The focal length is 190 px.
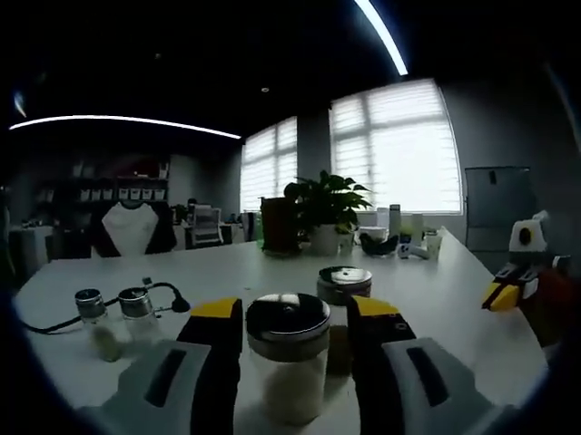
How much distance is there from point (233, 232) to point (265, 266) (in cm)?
252.2

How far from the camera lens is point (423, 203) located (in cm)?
188.8

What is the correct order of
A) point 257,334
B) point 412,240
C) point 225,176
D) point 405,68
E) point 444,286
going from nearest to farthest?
point 257,334
point 444,286
point 412,240
point 405,68
point 225,176

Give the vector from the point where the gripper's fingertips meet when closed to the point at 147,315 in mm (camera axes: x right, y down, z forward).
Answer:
(-172, 68, 24)

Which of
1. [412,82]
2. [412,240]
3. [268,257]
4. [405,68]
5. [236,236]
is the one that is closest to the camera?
[268,257]

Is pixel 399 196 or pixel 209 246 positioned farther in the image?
pixel 209 246

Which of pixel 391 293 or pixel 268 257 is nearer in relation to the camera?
pixel 391 293

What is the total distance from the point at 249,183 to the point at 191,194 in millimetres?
1797

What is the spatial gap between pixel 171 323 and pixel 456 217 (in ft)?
7.894

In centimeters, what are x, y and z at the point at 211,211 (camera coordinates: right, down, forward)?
(-131.2, -4.9, 273.1)

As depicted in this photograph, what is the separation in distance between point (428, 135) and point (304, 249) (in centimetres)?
210.4

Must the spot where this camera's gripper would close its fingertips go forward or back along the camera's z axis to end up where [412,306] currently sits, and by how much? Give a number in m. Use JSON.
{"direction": "forward", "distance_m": 0.164}

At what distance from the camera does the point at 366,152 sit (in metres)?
2.351

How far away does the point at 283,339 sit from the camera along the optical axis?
0.085 meters

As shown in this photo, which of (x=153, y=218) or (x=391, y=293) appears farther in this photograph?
(x=153, y=218)

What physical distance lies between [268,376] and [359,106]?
9.735 feet

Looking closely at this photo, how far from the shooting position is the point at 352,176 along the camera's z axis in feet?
8.183

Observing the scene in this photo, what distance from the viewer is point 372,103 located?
7.276 feet

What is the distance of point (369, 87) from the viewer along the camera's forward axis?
7.172 feet

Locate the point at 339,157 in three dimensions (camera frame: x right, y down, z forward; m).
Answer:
(0.624, -0.828, 2.615)

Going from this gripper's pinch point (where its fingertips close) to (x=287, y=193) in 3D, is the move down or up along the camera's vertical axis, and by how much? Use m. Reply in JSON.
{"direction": "up", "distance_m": 0.151}

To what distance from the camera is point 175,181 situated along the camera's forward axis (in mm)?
4152

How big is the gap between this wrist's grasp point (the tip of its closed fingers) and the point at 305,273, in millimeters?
451

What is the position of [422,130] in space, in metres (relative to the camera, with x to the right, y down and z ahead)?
(1.549, -1.031, 1.808)

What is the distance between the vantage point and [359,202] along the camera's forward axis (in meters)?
0.790

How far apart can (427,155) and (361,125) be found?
3.310ft

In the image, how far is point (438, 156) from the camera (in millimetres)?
1708
